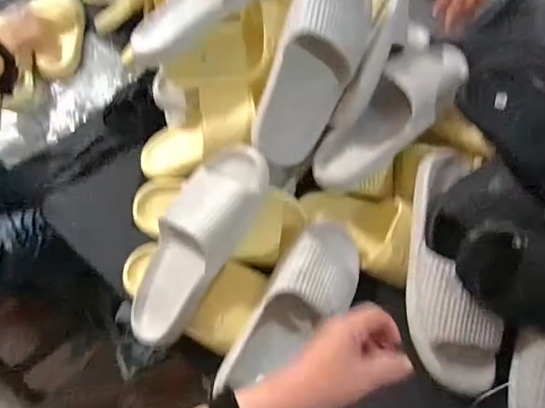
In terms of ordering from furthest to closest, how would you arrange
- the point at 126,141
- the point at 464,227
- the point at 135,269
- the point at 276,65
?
the point at 126,141, the point at 135,269, the point at 276,65, the point at 464,227

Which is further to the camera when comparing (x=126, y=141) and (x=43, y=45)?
(x=43, y=45)

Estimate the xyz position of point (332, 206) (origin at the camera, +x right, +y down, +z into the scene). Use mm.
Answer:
(88, 3, 626)

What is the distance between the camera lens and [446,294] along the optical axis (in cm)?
49.3

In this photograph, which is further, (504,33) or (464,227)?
(504,33)

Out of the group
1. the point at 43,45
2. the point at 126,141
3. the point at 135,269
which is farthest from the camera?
the point at 43,45

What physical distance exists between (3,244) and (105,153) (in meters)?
0.352

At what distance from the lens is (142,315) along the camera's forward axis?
1.822ft

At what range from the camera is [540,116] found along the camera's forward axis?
1.656ft

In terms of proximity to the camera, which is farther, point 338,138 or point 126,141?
point 126,141

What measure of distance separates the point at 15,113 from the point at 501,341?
857 mm

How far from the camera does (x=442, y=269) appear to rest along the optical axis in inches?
19.53

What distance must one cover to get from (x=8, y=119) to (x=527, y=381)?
884 mm

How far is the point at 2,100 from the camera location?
792 millimetres

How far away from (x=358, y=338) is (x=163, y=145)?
16.23 inches

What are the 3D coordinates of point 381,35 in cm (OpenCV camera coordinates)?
(14.8, -23.0, 57.2)

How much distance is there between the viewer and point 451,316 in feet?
1.625

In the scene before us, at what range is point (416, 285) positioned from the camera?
516mm

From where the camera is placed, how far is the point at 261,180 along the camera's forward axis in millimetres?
527

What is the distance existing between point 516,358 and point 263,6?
53.3cm

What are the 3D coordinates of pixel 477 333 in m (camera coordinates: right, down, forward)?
(0.238, 0.150, 0.496)

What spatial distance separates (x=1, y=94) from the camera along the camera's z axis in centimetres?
78.6

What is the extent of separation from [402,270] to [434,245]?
0.056 meters
